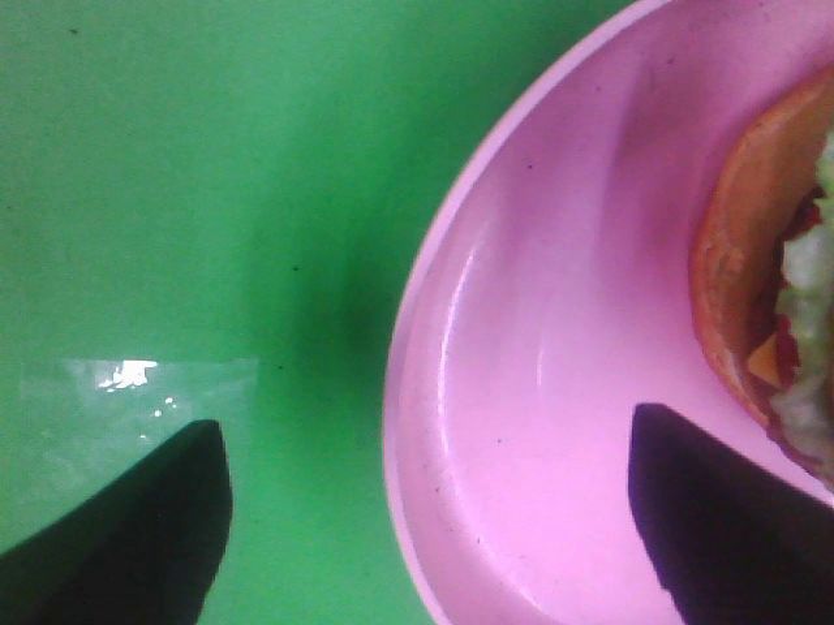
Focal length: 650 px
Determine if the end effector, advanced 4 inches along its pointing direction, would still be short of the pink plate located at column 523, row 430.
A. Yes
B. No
B.
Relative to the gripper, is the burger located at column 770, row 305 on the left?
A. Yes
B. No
B.
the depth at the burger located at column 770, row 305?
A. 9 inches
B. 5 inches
B.
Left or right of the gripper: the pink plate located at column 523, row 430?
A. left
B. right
B.
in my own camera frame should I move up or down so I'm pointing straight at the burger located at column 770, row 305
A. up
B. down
A.
